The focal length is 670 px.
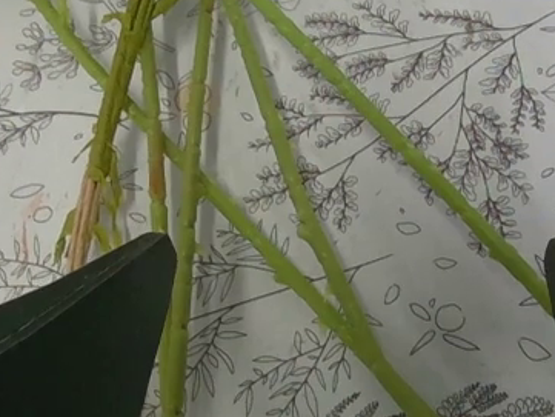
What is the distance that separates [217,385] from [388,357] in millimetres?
49

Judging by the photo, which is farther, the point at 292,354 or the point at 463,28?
the point at 463,28

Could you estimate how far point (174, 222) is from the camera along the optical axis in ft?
0.703

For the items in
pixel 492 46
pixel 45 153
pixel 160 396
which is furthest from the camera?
pixel 45 153

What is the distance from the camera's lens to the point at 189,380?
19.6cm

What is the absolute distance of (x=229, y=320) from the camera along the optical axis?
0.654ft

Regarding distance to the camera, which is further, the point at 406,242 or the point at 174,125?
the point at 174,125

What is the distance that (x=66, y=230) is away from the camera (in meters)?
0.221

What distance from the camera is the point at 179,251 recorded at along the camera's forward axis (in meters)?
0.208

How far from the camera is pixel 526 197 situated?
191 mm

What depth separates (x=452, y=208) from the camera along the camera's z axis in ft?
0.640

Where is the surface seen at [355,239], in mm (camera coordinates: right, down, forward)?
(24, 9, 199)

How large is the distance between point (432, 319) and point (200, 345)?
0.067m

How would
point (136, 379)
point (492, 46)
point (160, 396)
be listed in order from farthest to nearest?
point (492, 46) > point (160, 396) > point (136, 379)

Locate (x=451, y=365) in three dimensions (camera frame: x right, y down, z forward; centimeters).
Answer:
(4.8, 4.3, 18.0)

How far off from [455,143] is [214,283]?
85 millimetres

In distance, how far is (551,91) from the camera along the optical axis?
201 mm

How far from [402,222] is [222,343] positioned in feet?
0.207

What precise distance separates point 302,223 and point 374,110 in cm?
4.4

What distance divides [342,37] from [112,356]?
5.63 inches

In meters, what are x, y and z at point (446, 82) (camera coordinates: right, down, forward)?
(0.055, -0.041, 0.211)

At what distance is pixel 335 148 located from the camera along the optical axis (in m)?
0.211

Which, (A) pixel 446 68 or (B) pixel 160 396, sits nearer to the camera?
(B) pixel 160 396
